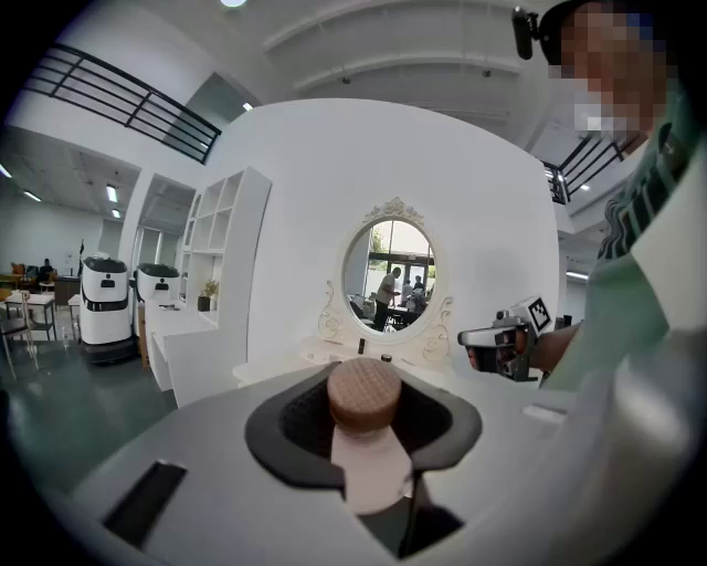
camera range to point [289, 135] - 114.7 cm.
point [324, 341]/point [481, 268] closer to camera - Point [481, 268].
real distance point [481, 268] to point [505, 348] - 52.2 cm.
